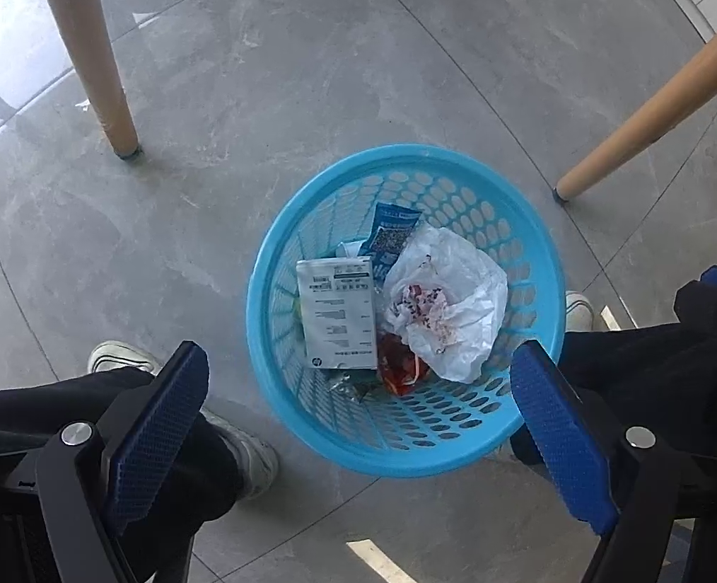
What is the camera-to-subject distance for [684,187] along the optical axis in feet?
2.324

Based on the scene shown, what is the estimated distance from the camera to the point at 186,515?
30.1 centimetres

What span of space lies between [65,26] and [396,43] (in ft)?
1.682

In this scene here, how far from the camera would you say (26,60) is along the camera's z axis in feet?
1.644

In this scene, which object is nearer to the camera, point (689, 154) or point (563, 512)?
point (563, 512)

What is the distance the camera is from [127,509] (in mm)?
67

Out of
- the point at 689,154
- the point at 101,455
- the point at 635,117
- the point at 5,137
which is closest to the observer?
the point at 101,455

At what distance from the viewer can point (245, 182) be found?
1.844 feet

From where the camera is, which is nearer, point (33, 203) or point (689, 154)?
point (33, 203)

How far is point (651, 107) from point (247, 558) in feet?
2.531

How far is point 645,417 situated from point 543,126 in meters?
0.519

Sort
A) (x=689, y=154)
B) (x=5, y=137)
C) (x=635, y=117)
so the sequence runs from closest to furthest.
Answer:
(x=635, y=117) → (x=5, y=137) → (x=689, y=154)

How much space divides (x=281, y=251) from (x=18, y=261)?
0.471m

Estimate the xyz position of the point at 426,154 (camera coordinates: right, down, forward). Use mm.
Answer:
(56, -110, 339)

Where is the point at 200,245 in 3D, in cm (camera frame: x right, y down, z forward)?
(-20.9, -5.7, 54.8)

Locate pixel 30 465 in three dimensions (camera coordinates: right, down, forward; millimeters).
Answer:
(-68, 39, 67)

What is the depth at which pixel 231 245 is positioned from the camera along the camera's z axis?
0.555 meters

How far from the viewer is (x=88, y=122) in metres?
0.523

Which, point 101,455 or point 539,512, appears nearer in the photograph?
point 101,455

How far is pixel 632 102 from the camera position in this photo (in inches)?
27.37

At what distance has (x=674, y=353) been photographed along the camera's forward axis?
0.319 metres

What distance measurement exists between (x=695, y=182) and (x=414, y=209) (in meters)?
0.747

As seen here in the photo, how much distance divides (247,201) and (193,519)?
0.401 metres
